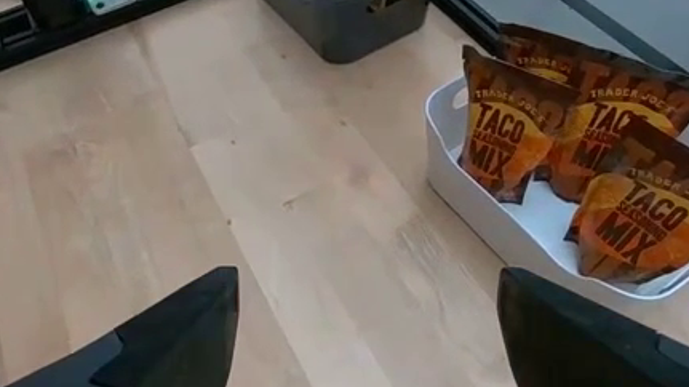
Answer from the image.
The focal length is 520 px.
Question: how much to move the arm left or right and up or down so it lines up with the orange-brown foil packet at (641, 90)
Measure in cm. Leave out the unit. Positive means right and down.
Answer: 19.2, -0.4

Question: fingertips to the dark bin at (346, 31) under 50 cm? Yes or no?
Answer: yes

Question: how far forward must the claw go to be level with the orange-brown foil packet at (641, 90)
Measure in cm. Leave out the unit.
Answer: 22.9

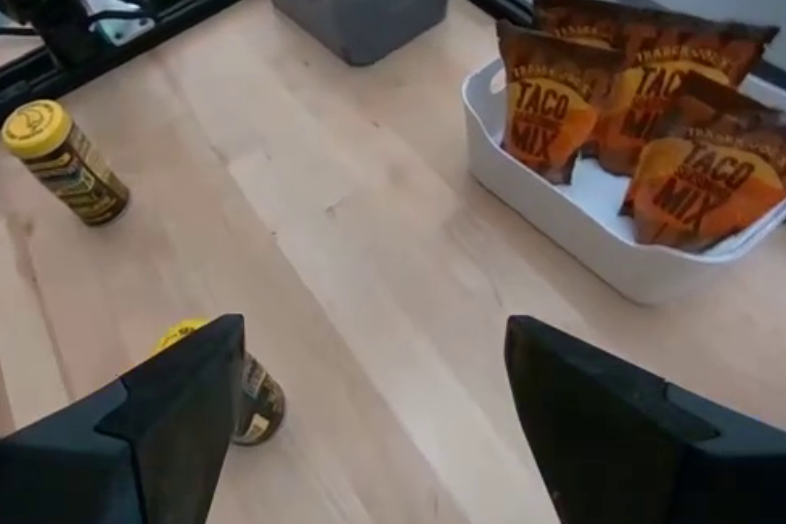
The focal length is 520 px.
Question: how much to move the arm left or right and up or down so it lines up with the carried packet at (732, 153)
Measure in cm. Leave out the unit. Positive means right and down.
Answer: 21.4, -0.2

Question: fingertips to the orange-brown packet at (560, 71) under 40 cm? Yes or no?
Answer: yes

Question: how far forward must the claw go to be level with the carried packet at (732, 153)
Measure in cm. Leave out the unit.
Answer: 18.9

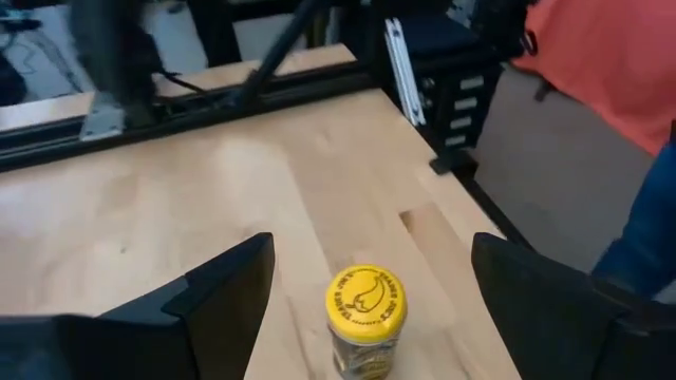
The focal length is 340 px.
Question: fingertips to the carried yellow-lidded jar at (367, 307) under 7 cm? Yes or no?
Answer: no

